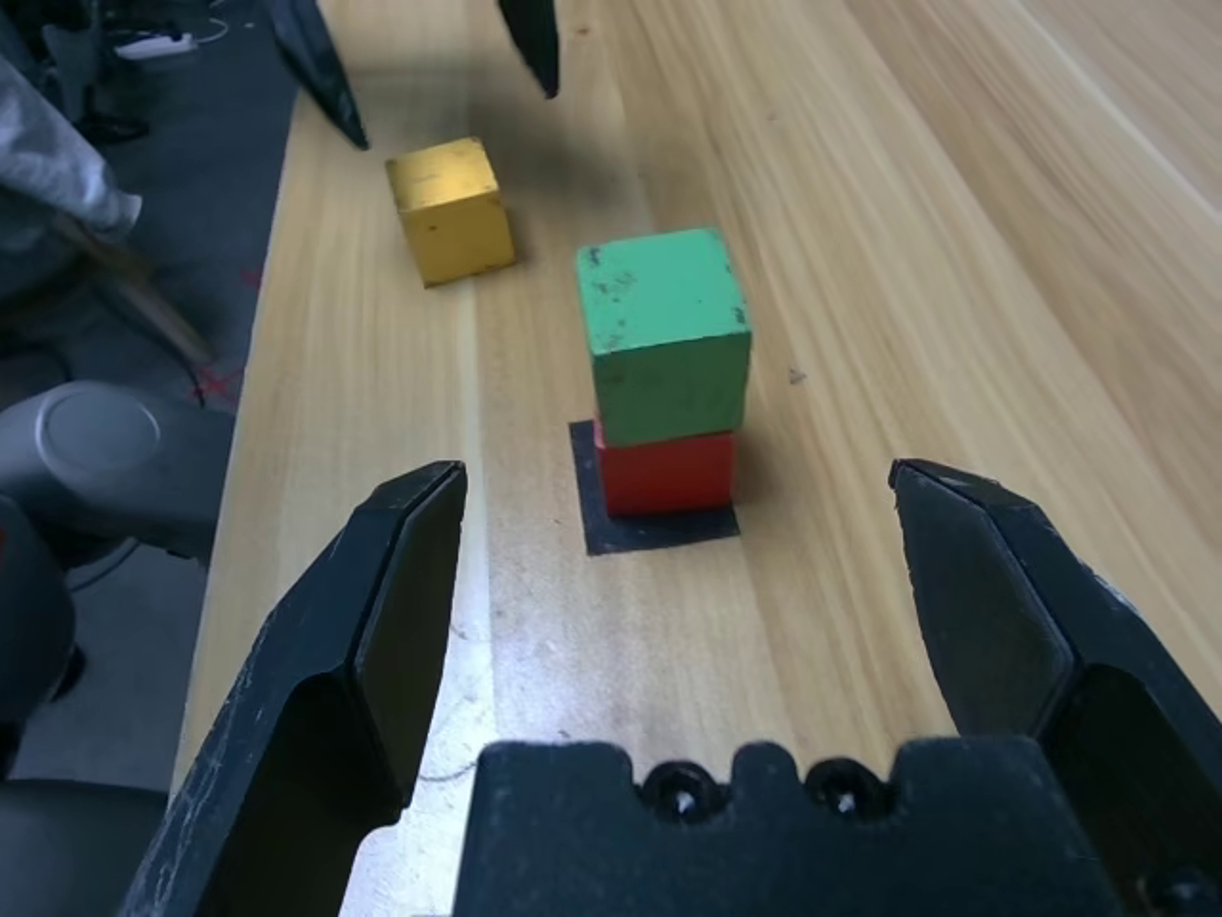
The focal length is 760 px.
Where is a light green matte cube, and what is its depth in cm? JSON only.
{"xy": [669, 323], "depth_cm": 18.6}
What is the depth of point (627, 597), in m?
0.23
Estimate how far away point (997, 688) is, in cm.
9.0
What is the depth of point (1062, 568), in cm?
8.7
